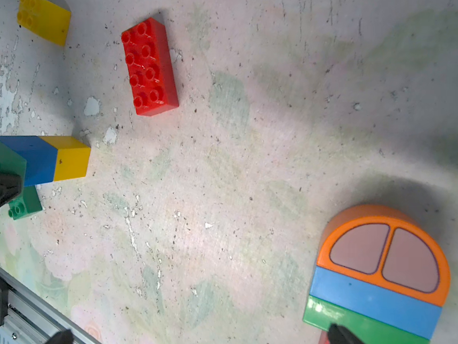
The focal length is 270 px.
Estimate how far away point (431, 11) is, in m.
0.153
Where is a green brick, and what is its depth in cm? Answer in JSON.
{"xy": [395, 343], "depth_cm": 15.5}
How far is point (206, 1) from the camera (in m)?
0.211
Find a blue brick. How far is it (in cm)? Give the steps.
Pixel: (397, 310)
Opposite edges: (368, 317), (379, 287)
Apparent size = √((379 - 368)² + (317 - 287)²) = 32 px
Real size ≈ 1.8 cm
Depth = focal length · real size / apparent size = 270 · 1.8 / 32 = 15.2 cm
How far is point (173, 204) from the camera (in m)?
0.248
